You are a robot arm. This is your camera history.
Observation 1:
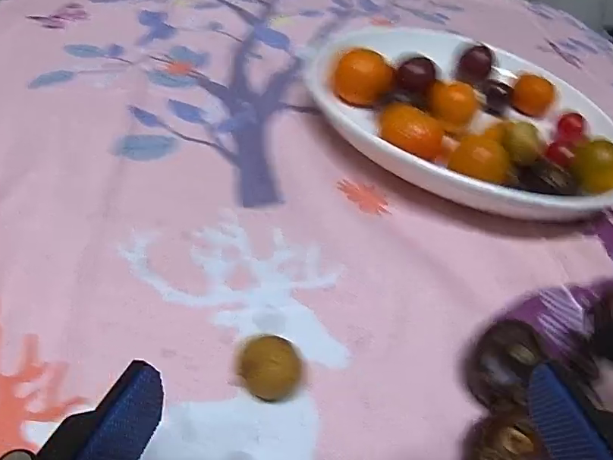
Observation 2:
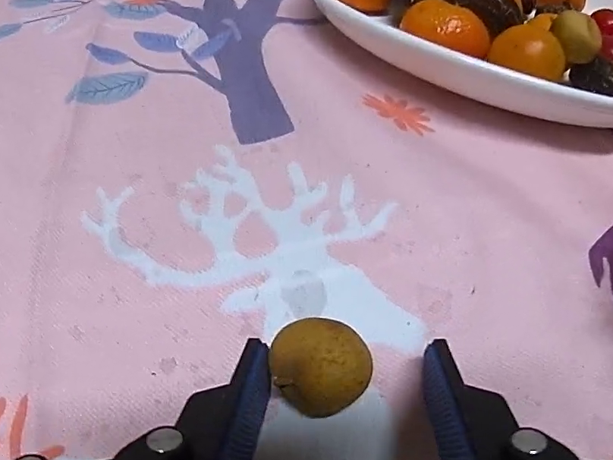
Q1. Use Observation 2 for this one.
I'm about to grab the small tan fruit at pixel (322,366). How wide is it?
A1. Just about 2.6 cm.

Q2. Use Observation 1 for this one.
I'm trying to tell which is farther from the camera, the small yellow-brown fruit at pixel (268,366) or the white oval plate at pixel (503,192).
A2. The white oval plate is the more distant one.

